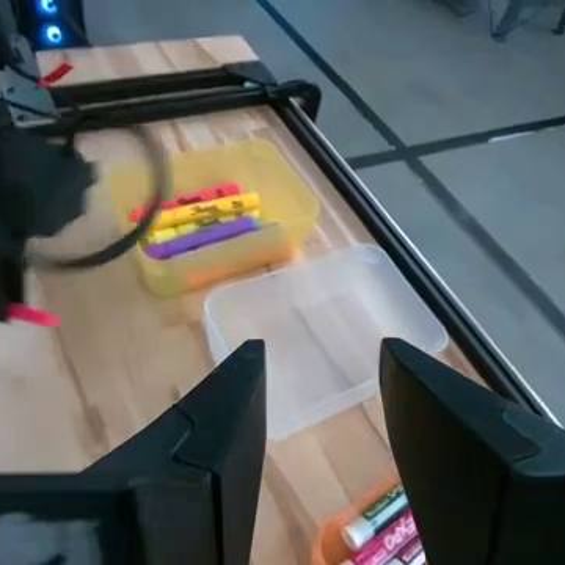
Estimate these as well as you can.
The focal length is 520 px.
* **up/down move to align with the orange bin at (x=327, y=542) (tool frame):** Down 25.6 centimetres.
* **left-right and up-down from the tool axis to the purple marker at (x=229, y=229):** Left 6.7 centimetres, down 8.1 centimetres.
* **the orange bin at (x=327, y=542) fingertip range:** 31.8 centimetres.
